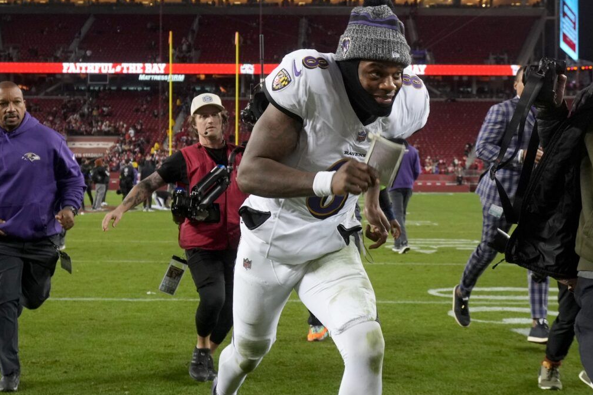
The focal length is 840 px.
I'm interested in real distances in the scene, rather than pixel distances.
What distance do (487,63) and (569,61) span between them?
17.9 feet

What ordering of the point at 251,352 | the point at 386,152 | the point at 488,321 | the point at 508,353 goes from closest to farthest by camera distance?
the point at 386,152 < the point at 251,352 < the point at 508,353 < the point at 488,321

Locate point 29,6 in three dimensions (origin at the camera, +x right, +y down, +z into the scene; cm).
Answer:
(-1720, -1238, 5633)

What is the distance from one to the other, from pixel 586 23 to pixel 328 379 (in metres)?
74.9

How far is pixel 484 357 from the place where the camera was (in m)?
6.30

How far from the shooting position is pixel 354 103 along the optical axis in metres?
3.47

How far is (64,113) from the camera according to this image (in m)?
52.0

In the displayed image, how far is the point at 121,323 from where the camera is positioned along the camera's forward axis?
309 inches

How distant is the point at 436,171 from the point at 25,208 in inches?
1504

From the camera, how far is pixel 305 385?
559 cm

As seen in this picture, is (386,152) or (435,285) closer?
(386,152)

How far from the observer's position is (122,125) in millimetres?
50594

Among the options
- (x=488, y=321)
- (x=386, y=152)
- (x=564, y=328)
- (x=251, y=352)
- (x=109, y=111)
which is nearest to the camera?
(x=386, y=152)

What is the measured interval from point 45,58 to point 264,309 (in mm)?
52475

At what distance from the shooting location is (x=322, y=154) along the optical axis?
3519mm

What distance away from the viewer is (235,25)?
54462mm

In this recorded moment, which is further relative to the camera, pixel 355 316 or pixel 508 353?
pixel 508 353

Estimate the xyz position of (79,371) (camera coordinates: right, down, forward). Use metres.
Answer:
(-1.50, 1.21, 6.05)

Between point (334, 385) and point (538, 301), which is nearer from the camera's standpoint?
point (334, 385)

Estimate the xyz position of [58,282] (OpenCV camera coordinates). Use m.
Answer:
(-2.84, 1.03, 10.47)

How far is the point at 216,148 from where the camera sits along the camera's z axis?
6094 mm

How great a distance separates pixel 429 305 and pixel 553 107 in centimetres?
582

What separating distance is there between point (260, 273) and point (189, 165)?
2.49 m
